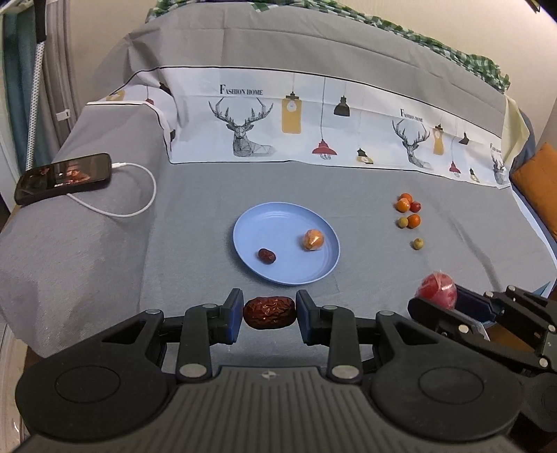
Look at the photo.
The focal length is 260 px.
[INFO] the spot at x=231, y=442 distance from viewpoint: 36 millimetres
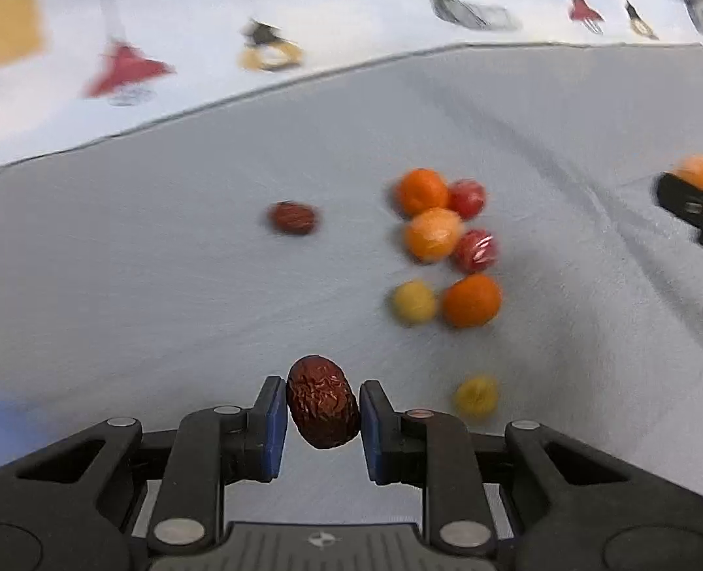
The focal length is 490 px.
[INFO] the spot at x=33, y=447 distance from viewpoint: 207 millimetres
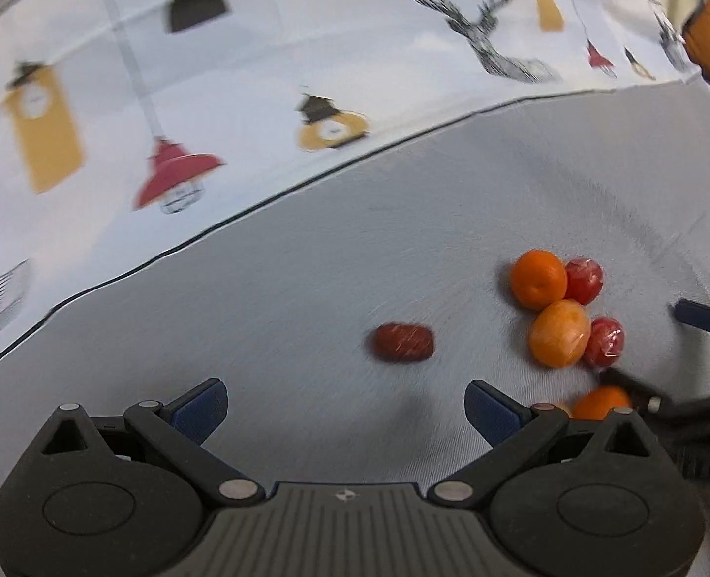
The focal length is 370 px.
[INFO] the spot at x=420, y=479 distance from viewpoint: 158 millimetres
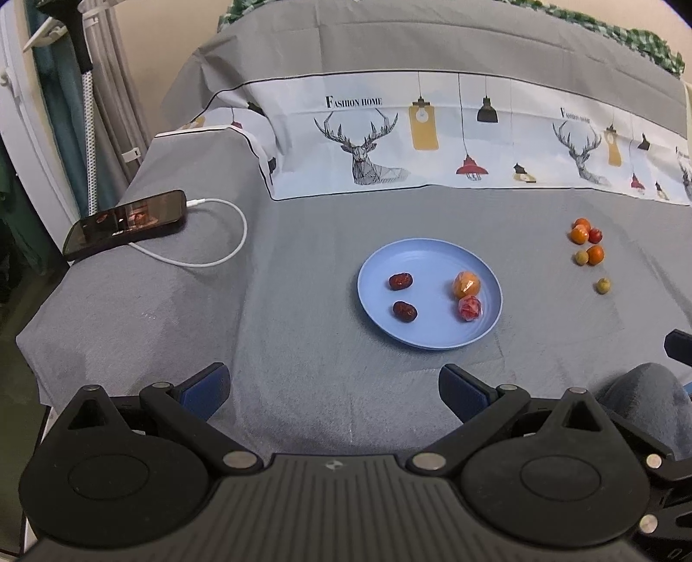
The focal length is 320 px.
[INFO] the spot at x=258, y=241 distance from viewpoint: 519 millimetres
